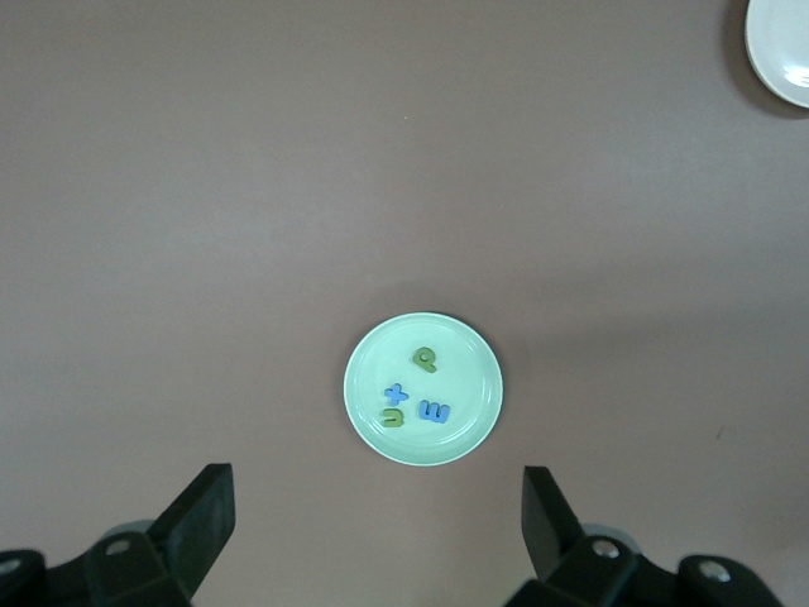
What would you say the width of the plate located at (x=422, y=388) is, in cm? Probably around 19.9 centimetres.
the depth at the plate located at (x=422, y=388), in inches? It's roughly 25.1 inches from the lens.
